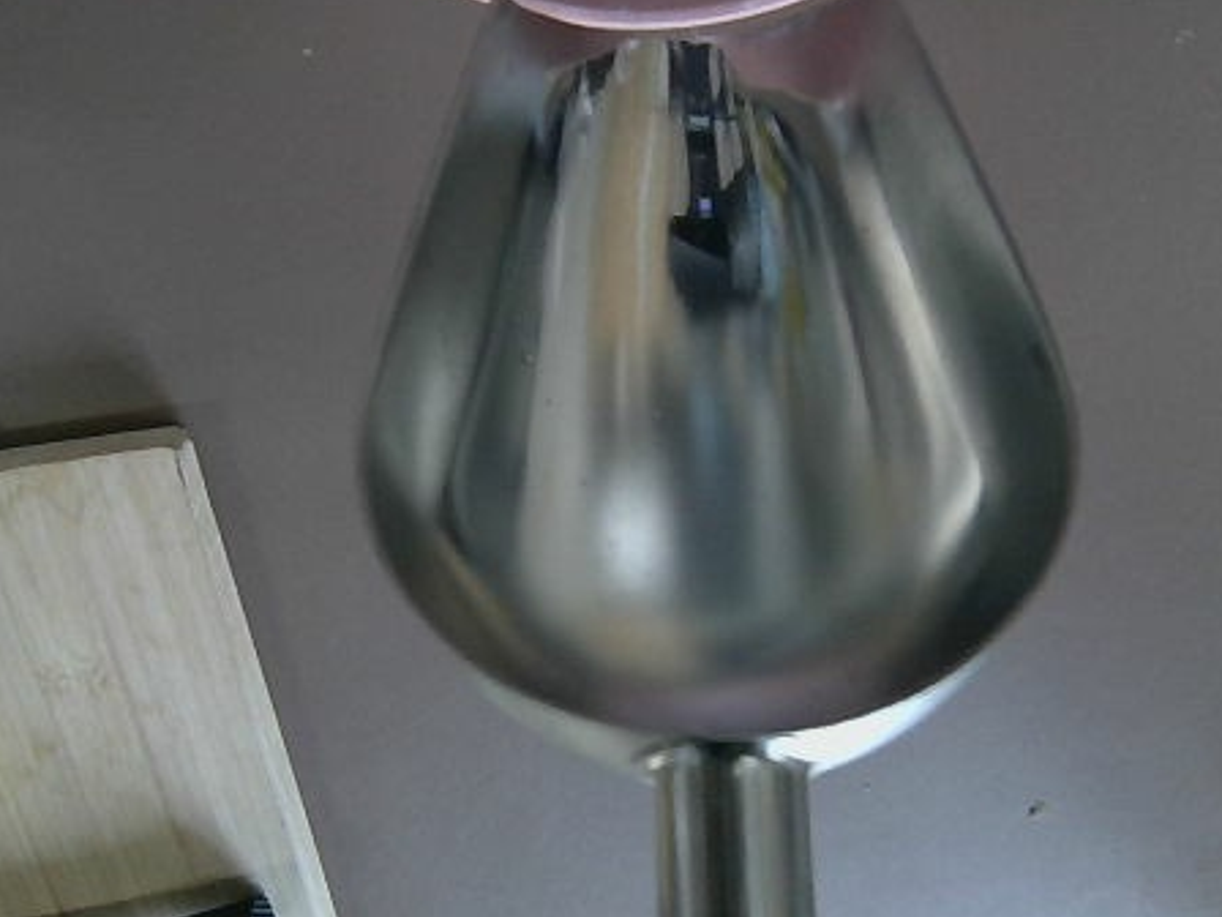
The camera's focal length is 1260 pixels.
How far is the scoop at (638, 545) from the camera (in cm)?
15.5
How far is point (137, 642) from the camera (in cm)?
38.8
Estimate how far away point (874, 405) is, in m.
0.148
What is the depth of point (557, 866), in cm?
47.1
